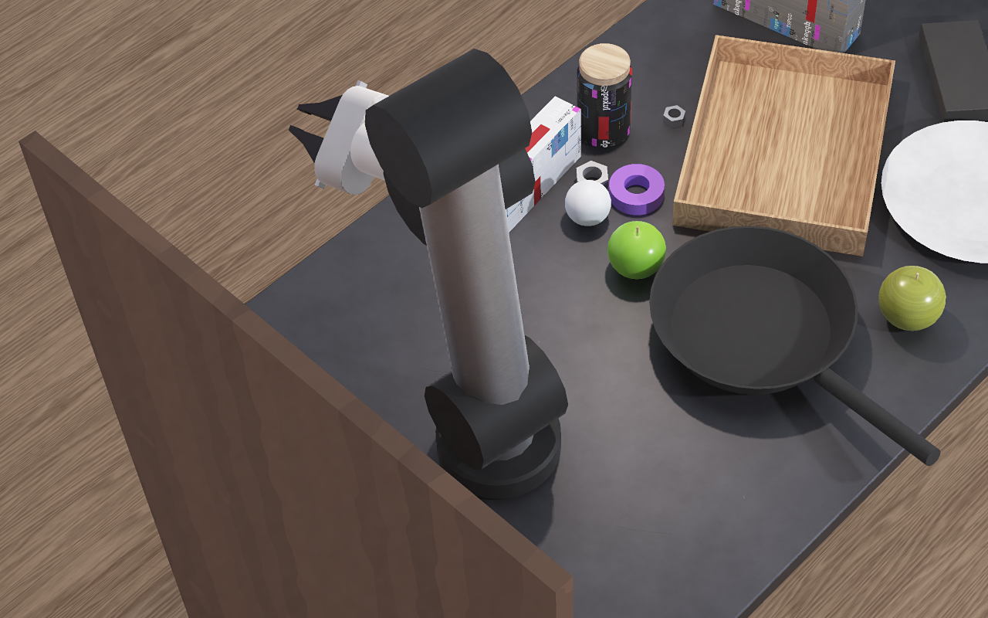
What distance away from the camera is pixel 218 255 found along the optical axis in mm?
3155

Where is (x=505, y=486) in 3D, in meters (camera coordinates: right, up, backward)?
(0.012, -0.193, -1.961)

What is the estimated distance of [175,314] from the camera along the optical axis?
1717mm

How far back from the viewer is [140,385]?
6.441 ft

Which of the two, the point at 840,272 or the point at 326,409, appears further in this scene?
the point at 840,272

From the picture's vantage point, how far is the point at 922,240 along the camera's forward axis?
85.08 inches

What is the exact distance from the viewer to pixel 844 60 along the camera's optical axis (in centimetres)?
233.3

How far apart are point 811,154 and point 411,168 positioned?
0.799m

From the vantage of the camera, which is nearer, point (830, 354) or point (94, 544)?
point (830, 354)

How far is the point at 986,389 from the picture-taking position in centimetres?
291.6

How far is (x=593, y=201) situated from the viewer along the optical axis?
2.181 metres

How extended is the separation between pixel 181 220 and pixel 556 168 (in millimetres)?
1150

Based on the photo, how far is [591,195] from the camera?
2182mm

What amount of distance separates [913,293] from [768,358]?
0.593ft

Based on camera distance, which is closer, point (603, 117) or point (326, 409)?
point (326, 409)

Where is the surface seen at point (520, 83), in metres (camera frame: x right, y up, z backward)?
(0.050, 0.424, -3.387)

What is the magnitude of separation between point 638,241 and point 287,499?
0.560m
